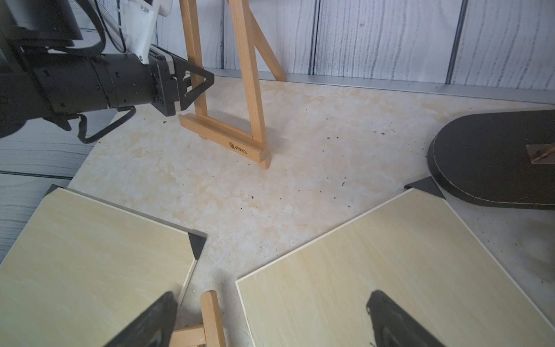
Answer this for the image: the spot at (286, 146) closer to the camera than the spot at (362, 199)? Return a boolean. -> false
Which is closer to the camera if you compare the spot at (197, 218) and the spot at (98, 154)? Answer in a sentence. -> That would be the spot at (197, 218).
How far is the spot at (247, 51) from where the picture was taken? Tell me briefly. -> Looks like 23 centimeters.
In this picture, how far from the camera is the spot at (495, 14)? Tell me briefly. -> Maybe 25 centimeters.
